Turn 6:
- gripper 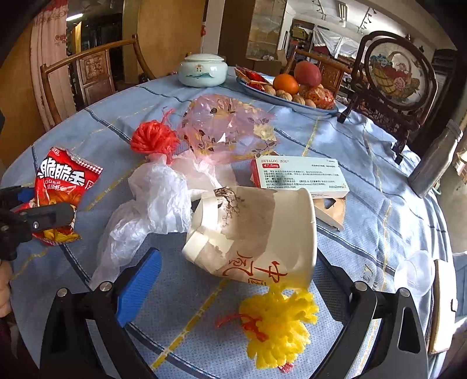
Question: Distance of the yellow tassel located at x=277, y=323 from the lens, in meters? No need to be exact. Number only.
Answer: 0.08

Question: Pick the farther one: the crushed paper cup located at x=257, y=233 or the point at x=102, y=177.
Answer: point at x=102, y=177

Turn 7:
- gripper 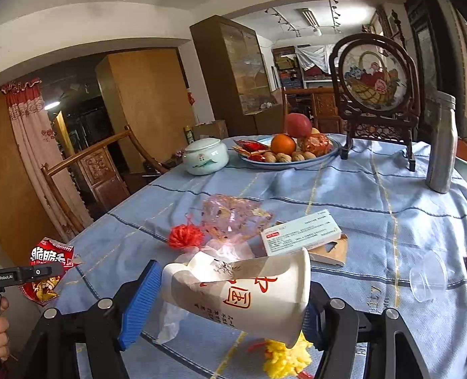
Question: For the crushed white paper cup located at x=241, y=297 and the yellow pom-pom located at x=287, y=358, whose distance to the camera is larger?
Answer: yellow pom-pom

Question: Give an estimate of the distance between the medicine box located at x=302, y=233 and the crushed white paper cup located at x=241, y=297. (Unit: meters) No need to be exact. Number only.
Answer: 0.19

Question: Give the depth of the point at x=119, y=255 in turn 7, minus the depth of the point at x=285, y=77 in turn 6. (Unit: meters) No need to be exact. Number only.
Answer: -0.05

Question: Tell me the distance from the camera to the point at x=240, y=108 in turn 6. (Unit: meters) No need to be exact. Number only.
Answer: 0.13

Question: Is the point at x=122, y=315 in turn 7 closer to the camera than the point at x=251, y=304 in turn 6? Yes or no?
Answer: yes

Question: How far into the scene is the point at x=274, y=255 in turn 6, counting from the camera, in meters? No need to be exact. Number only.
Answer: 0.10

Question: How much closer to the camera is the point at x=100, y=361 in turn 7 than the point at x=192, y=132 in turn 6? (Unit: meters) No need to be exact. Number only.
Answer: 0.10

